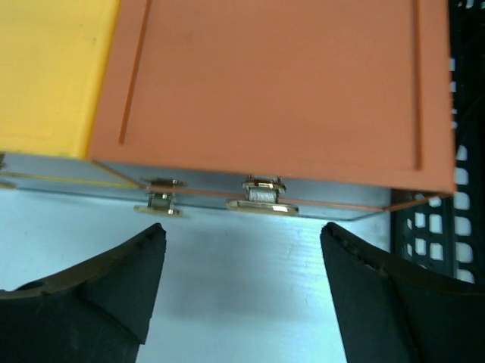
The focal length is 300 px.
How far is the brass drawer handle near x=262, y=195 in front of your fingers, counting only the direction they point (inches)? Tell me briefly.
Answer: About 0.6 inches along the axis.
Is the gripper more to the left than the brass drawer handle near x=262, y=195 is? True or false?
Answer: true
